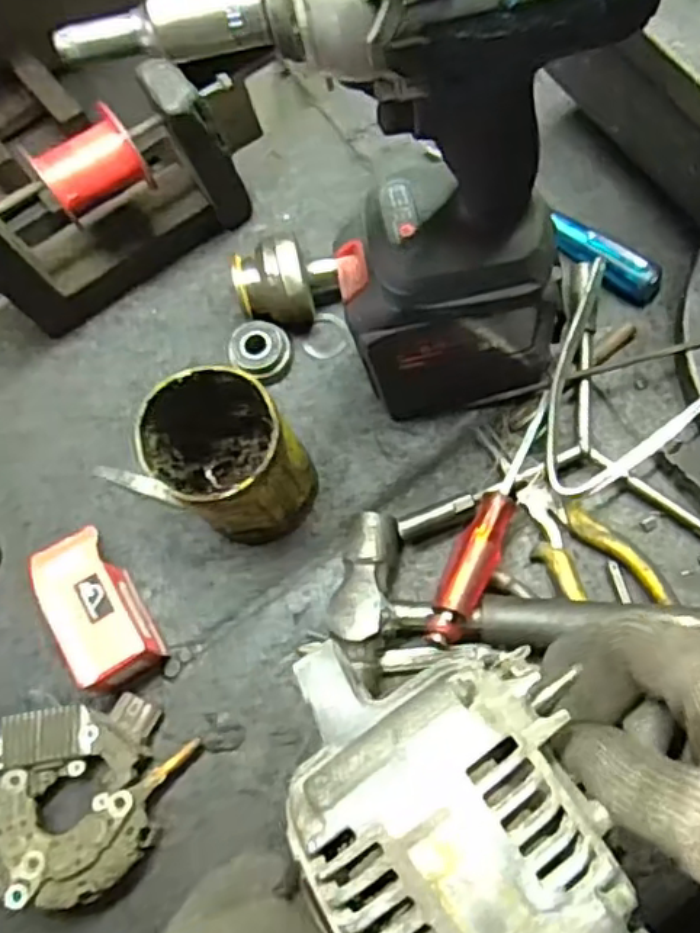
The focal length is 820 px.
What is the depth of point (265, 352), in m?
0.531
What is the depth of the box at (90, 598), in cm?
48.5
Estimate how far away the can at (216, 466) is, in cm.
47.5
